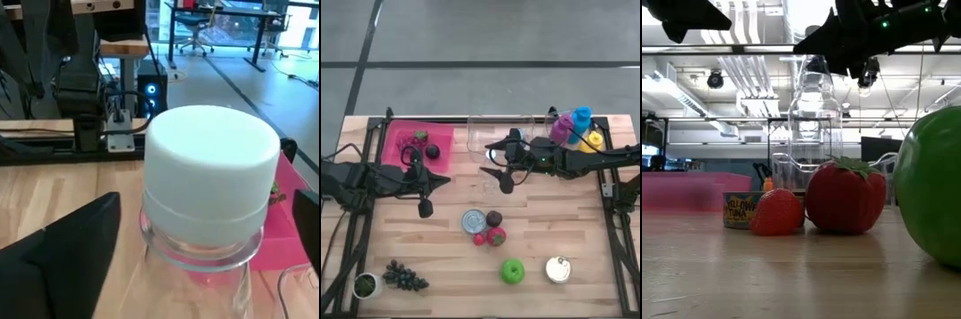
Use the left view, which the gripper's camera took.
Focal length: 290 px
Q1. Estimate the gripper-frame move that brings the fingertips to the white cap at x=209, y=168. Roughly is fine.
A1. 1 centimetre left; 4 centimetres up; 5 centimetres back

